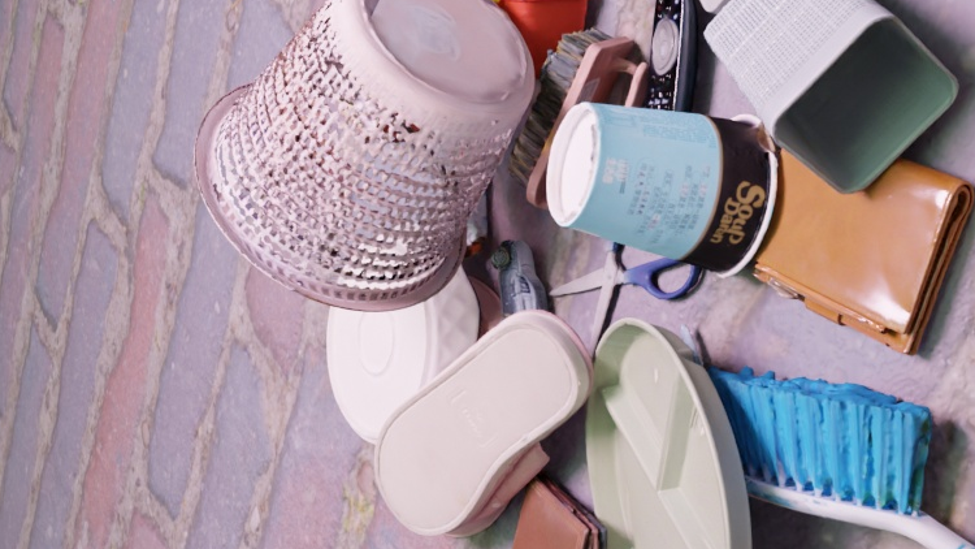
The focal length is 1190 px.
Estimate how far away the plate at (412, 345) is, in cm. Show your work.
Edge pixels: (328, 380), (480, 332)
Actual size: about 13.8 cm
Size in the image = sqrt((480 - 328)^2 + (380 - 332)^2) = 159 px
Depth = focal length * actual size / size in the image = 1190 * 13.8 / 159 = 103.3 cm
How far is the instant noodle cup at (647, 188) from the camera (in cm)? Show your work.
Edge pixels: (548, 156), (774, 207)
Actual size: about 14.8 cm
Size in the image = sqrt((774 - 548)^2 + (207 - 156)^2) = 232 px
Depth = focal length * actual size / size in the image = 1190 * 14.8 / 232 = 75.9 cm
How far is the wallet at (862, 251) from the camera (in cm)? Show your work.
Edge pixels: (778, 156), (964, 228)
Actual size: about 11.9 cm
Size in the image = sqrt((964 - 778)^2 + (228 - 156)^2) = 199 px
Depth = focal length * actual size / size in the image = 1190 * 11.9 / 199 = 71.2 cm
